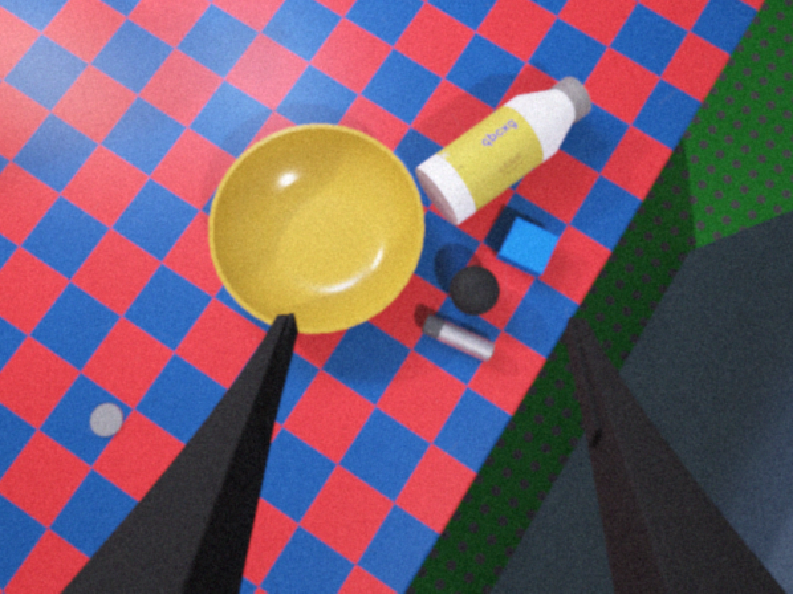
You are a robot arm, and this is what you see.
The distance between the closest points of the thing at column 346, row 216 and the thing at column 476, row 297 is 2.8cm.
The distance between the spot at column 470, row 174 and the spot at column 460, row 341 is 11.2cm.
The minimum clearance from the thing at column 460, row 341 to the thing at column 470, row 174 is 6.4cm.
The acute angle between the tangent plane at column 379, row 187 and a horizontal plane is 40 degrees.
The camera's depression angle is 83 degrees.
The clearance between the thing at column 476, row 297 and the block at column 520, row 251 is 1.4cm.
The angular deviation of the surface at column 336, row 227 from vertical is 90 degrees.
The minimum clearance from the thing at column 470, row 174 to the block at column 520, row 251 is 2.0cm.
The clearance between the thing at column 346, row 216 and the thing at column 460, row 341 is 3.0cm.
